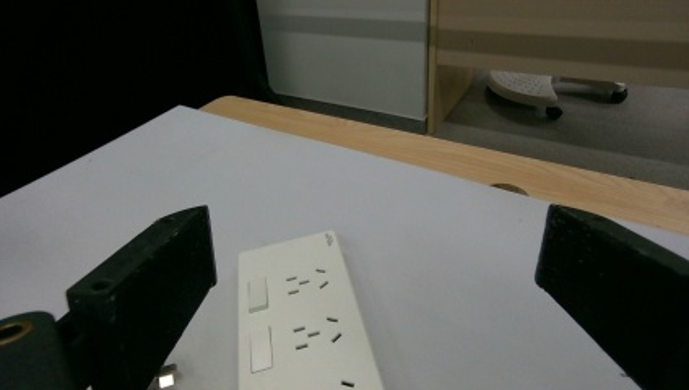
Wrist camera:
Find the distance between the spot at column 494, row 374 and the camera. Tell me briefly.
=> 0.225 meters.
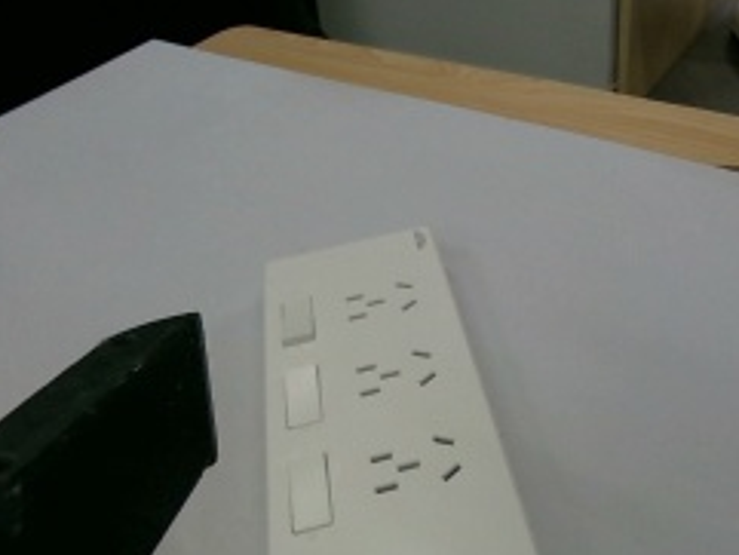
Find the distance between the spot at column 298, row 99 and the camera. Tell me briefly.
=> 0.531 meters.
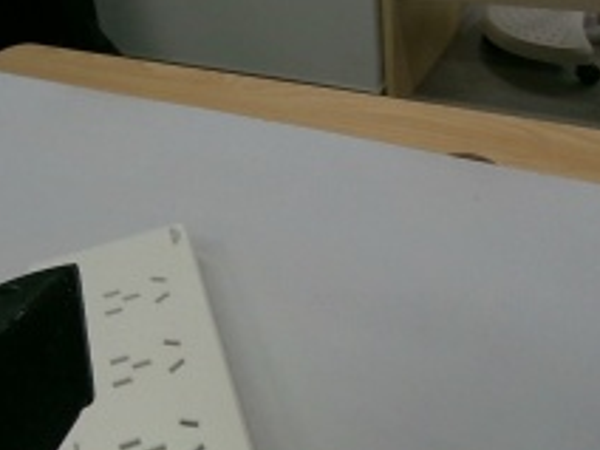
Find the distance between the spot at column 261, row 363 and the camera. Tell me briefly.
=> 0.288 meters.
